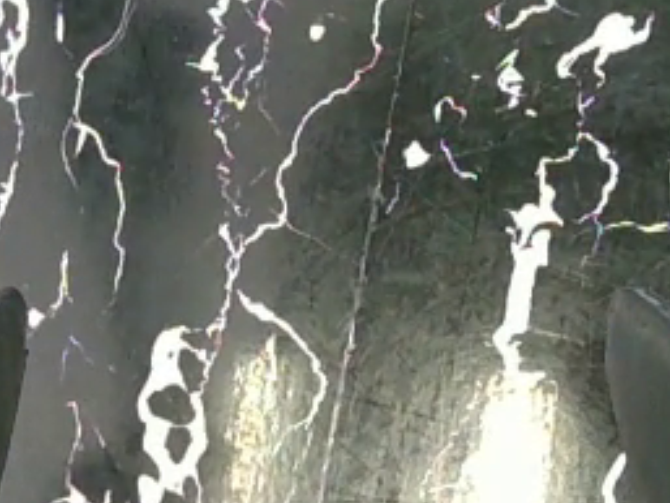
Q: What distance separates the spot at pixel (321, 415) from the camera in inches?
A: approximately 10.2 inches
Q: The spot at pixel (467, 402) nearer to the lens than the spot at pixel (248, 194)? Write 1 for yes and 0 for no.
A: 1
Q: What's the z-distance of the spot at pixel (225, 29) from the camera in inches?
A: approximately 11.6 inches
